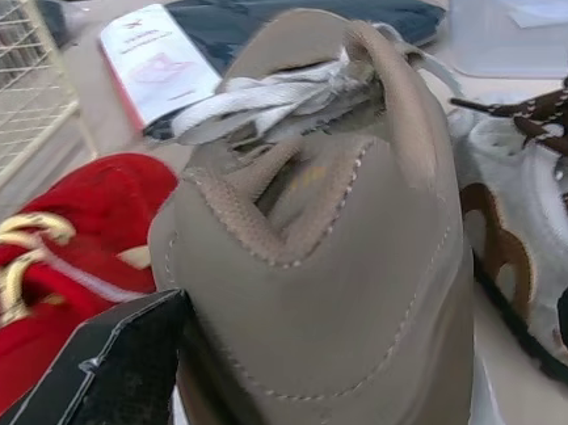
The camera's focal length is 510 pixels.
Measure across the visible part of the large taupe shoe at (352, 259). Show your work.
Physical size ~ 5.5 cm
Opposite edges: (185, 289), (462, 240)
Size in the image = sqrt((462 - 185)**2 + (289 - 240)**2) = 281 px
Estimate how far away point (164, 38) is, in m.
0.401
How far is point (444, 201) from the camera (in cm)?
9.9
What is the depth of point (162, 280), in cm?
10.5
